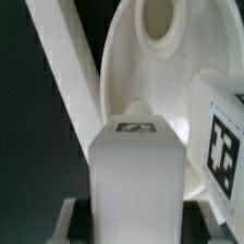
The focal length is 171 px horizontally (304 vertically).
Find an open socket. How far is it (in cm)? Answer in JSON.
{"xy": [158, 22], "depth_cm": 13.4}
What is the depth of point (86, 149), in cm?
14.0
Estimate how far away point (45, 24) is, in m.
0.122
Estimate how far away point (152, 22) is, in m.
0.134
